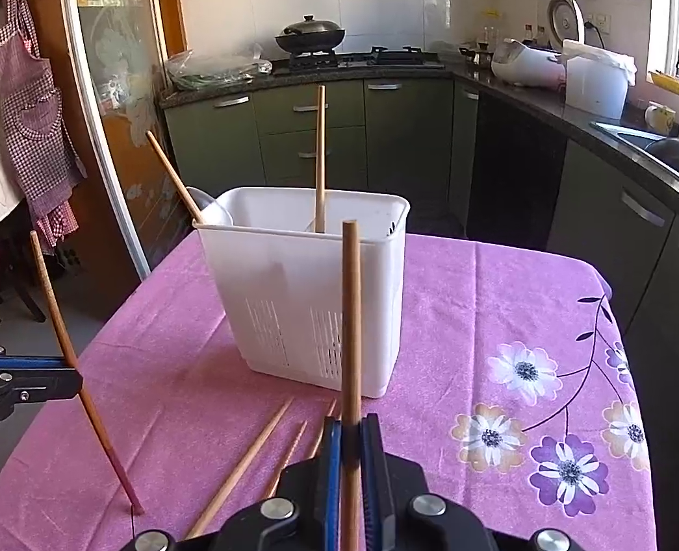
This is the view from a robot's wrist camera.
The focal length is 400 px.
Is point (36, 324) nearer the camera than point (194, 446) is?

No

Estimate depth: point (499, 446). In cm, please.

~27.6 cm

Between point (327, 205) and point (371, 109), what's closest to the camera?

Point (327, 205)

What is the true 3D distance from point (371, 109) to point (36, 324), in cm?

~193.5 cm

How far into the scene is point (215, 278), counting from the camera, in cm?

~29.4 cm

